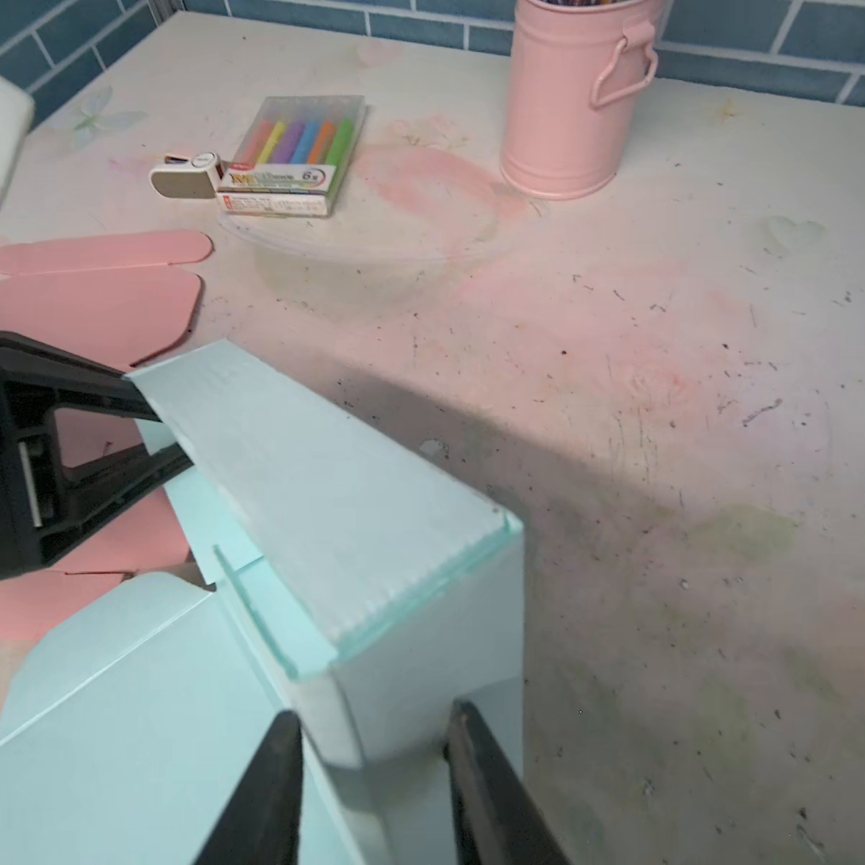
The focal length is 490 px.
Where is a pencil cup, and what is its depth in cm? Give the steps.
Location: (584, 58)
Endpoints: (510, 89), (634, 102)
Size in the image = √((634 − 510)² + (102 − 89)²) = 125 px
Real size ≈ 8.3 cm
Distance = focal length × real size ÷ size in the image = 490 × 8.3 ÷ 125 = 32.5 cm
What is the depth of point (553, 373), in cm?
31.2
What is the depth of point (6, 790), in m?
0.18
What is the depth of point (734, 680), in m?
0.22
